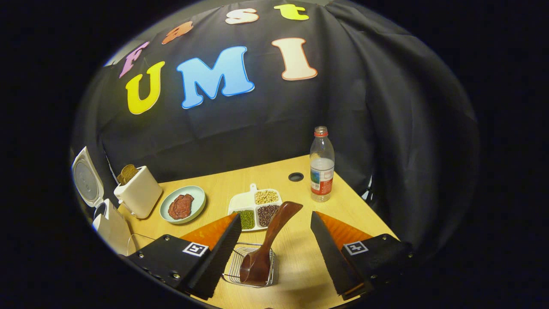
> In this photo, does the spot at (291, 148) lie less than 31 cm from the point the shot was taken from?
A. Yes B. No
B
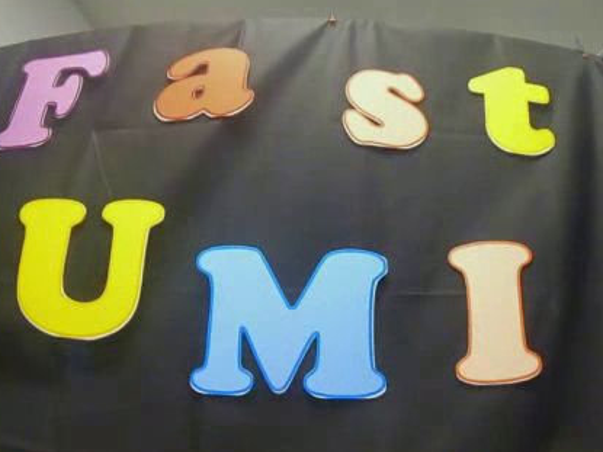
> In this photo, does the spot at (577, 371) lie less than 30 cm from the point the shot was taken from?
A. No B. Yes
A
